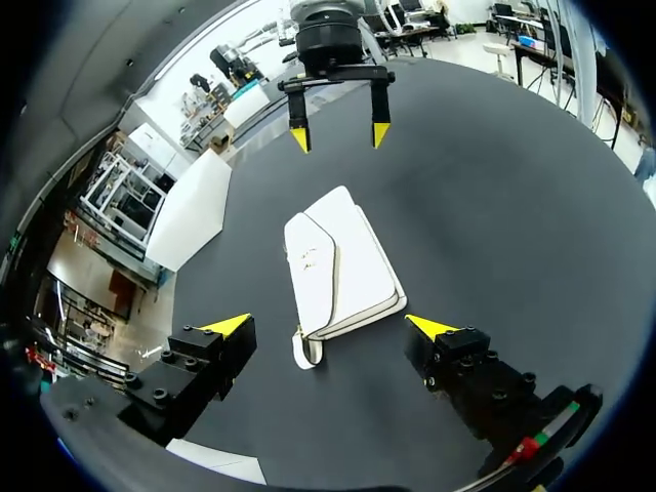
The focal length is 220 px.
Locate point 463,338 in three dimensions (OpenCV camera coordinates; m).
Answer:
(0.053, 0.037, 0.067)

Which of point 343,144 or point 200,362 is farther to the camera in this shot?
point 343,144

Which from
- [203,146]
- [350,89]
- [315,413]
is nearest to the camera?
[315,413]

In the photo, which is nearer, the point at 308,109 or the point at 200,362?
the point at 200,362

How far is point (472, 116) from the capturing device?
1.156 ft

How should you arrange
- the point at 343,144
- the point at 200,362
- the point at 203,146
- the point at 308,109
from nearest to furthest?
the point at 200,362
the point at 343,144
the point at 308,109
the point at 203,146

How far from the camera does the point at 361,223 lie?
288mm

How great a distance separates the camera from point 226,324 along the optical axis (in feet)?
0.31

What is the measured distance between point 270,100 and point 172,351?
1633 mm

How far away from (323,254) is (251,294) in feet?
0.68

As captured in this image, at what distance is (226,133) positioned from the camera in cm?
433.7

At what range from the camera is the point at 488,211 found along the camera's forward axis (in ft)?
0.84

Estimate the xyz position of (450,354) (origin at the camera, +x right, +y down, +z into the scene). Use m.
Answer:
(0.044, 0.040, 0.062)

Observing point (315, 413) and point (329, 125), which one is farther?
point (329, 125)

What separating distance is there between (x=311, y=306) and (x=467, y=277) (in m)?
0.21

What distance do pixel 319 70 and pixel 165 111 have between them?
593.1cm

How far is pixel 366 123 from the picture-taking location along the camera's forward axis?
0.51 meters

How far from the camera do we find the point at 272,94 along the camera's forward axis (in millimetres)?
1357

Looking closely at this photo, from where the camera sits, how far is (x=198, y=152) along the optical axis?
4.33 metres

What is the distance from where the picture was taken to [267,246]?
17.88 inches

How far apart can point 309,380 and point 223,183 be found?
2.374 feet

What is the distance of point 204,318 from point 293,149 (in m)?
0.55

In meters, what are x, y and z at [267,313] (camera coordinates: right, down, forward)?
(-0.108, 0.123, 0.365)
